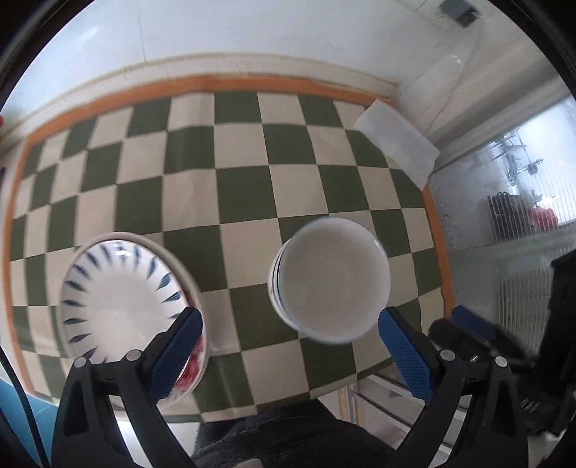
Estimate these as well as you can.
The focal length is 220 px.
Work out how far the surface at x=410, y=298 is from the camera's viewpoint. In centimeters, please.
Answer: 32.4 cm
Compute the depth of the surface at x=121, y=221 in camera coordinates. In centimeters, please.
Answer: 22.4 cm
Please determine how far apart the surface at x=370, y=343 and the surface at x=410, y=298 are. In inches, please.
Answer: 4.1 in
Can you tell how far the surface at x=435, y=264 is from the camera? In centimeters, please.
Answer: 35.8 cm
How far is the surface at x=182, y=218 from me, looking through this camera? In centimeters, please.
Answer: 25.0 cm
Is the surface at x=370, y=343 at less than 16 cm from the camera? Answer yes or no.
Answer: no
